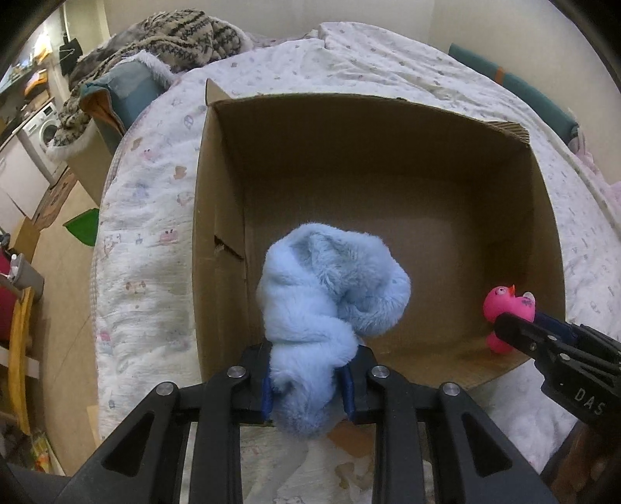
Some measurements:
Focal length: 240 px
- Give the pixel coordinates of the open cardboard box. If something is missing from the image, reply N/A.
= (217, 217)
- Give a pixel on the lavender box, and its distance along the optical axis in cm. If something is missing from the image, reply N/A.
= N/A
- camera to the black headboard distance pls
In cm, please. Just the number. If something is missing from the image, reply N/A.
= N/A
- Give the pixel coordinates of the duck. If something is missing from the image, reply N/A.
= (509, 310)
